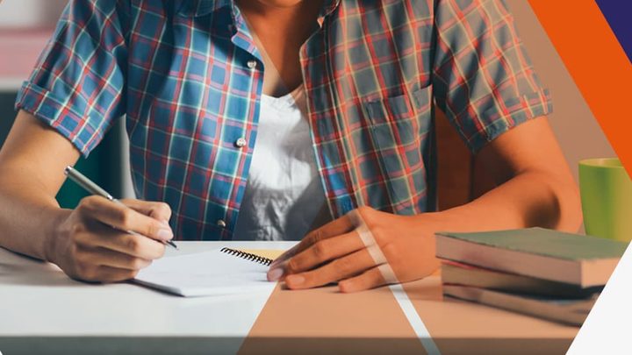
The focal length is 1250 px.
Of the pen at (x=100, y=193) and the surface at (x=557, y=174), which is a longer way from the camera?
Options: the pen at (x=100, y=193) | the surface at (x=557, y=174)
Answer: the surface at (x=557, y=174)
is the spiral notebook at (x=208, y=274) nearer to camera compared to the surface at (x=362, y=21)
Options: No | Yes
Answer: Yes
Tell me if the green mug at (x=606, y=198) is nearer to the camera than 3 m.
Options: No | Yes
Answer: Yes
In this image, which is closer: the surface at (x=296, y=49) or the surface at (x=275, y=280)?
Options: the surface at (x=296, y=49) | the surface at (x=275, y=280)
Answer: the surface at (x=275, y=280)
Estimate the distance from the camera to the green book cover at (x=546, y=244).
Options: 0.52 m | 2.47 m | 0.24 m | 1.14 m
Answer: 1.14 m
Could you tell me how far apart the green mug at (x=606, y=198) and the spiral notebook at (x=208, y=274) really are?
Options: 0.42 m | 0.28 m
Answer: 0.42 m
